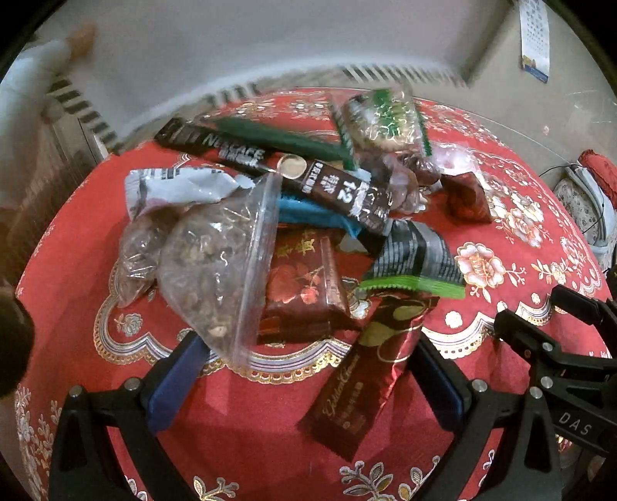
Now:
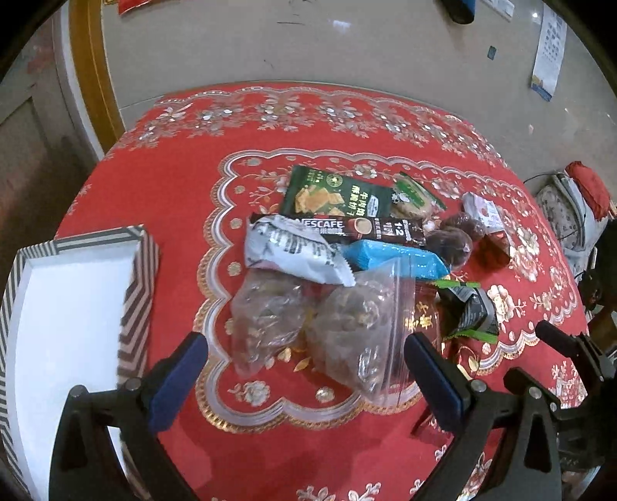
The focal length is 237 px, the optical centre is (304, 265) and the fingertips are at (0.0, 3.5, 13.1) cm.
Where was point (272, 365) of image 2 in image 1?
[150, 300]
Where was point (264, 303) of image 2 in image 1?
[131, 237]
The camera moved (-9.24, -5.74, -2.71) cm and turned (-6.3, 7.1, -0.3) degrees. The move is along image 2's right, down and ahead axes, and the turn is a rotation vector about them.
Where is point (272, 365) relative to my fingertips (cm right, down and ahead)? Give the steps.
Match in image 1: (150, 300)
Lens distortion: too large to triangulate
Depth ≈ 14.4 cm
Right of the camera ≈ -2.1 cm
Down from the camera ≈ 6.5 cm
From the fingertips = (right, down, depth) - fingertips = (-2.1, 6.5, 14.4) - (0.0, 3.5, 13.1) = (-2.1, 3.0, 1.3) cm
If I closed now, would that point be between the fingertips? no
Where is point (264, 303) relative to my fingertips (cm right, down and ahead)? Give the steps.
Match in image 1: (131, 237)
Lens distortion: too large to triangulate
Depth ≈ 13.6 cm
Right of the camera ≈ -2.4 cm
Down from the camera ≈ 2.3 cm
From the fingertips = (right, down, depth) - fingertips = (-2.4, 2.3, 13.6) - (0.0, 3.5, 13.1) = (-2.4, -1.2, 0.5) cm
If I closed now, would that point be between the fingertips? maybe
